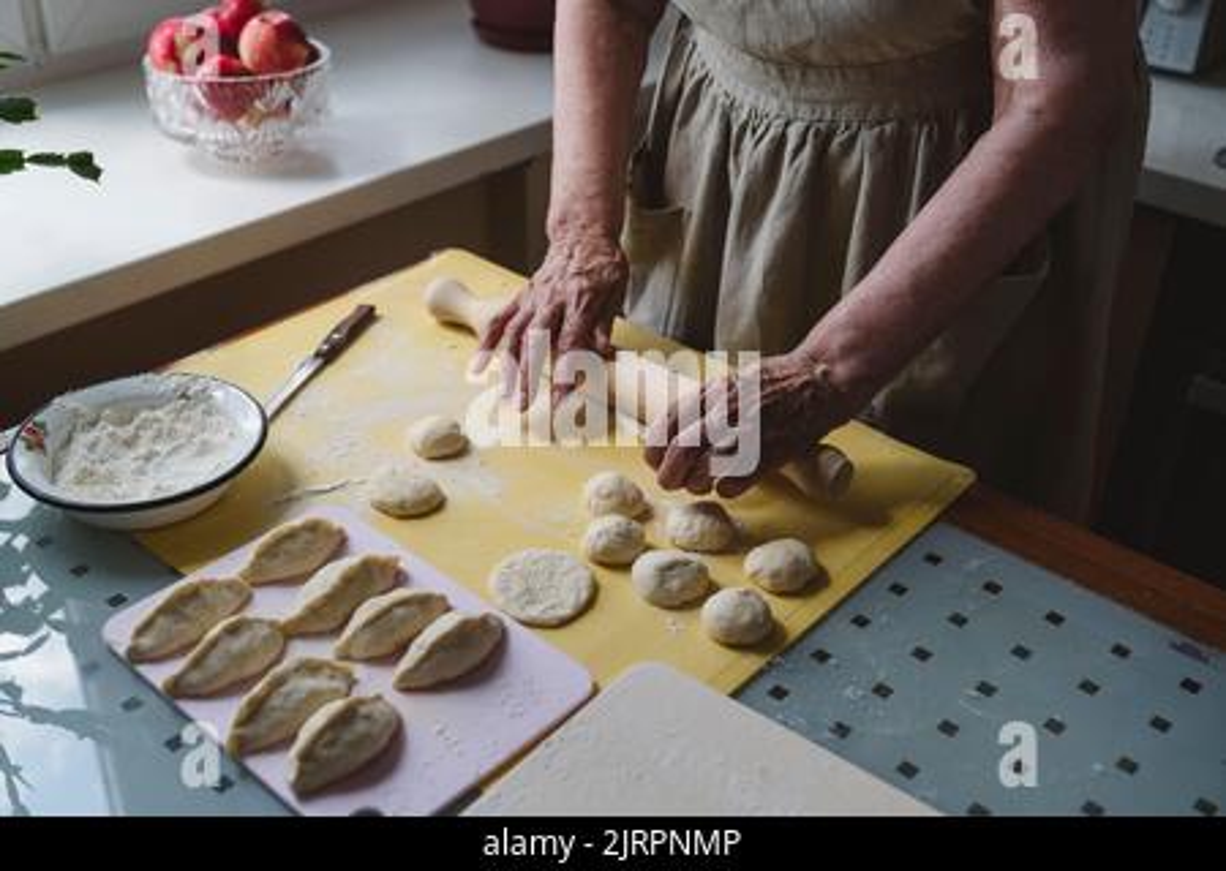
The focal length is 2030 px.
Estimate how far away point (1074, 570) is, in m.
1.553
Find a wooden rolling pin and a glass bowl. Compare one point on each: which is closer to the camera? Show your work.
Wooden rolling pin: at (638, 382), depth: about 170.1 cm
Glass bowl: at (241, 110), depth: about 204.5 cm
Comparison: 170.1 < 204.5
Answer: wooden rolling pin
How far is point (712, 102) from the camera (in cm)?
186.1
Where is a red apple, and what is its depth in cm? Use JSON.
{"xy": [273, 44], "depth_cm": 205.8}
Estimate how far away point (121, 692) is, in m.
1.439
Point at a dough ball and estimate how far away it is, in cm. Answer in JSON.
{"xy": [543, 586], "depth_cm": 152.9}
